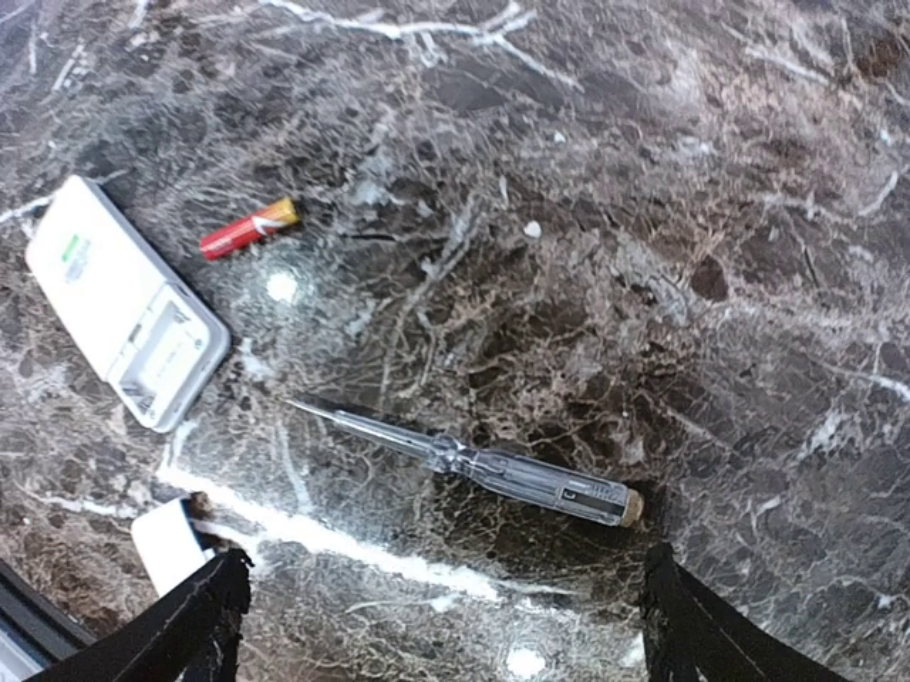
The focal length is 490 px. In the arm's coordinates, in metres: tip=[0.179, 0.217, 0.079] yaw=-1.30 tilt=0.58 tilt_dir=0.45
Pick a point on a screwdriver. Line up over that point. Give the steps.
Screwdriver: at (602, 500)
Going straight down, the gripper lands at: (467, 515)
Gap right in the image ≈ 0.046 m
Gap up in the image ≈ 0.006 m
Image right, in the arm's axes = (cos(yaw), sin(yaw)) = (cos(-1.30), sin(-1.30)) = (0.267, -0.964)
Image up, in the arm's axes = (-sin(yaw), cos(yaw)) = (0.964, 0.267)
Move = gap right * image right + gap up * image up = 0.046 * (0.267, -0.964) + 0.006 * (0.964, 0.267) = (0.018, -0.043) m
Target = tip + move = (0.179, 0.217) + (0.018, -0.043) = (0.197, 0.174) m
Length of the move = sqrt(0.018^2 + (-0.043)^2) = 0.047 m
Lined up before moving (within 0.02 m)? 0.047 >= 0.02, so no
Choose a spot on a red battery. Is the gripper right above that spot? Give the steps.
Red battery: at (276, 216)
Going straight down, the gripper lands at: (467, 515)
Gap right in the image ≈ -0.070 m
Gap up in the image ≈ 0.110 m
Image right, in the arm's axes = (cos(yaw), sin(yaw)) = (cos(-1.30), sin(-1.30)) = (0.267, -0.964)
Image up, in the arm's axes = (-sin(yaw), cos(yaw)) = (0.964, 0.267)
Move = gap right * image right + gap up * image up = -0.070 * (0.267, -0.964) + 0.110 * (0.964, 0.267) = (0.087, 0.097) m
Target = tip + move = (0.179, 0.217) + (0.087, 0.097) = (0.266, 0.314) m
Length of the move = sqrt(0.087^2 + 0.097^2) = 0.130 m
Lined up (within 0.02 m)? 0.130 >= 0.02, so no
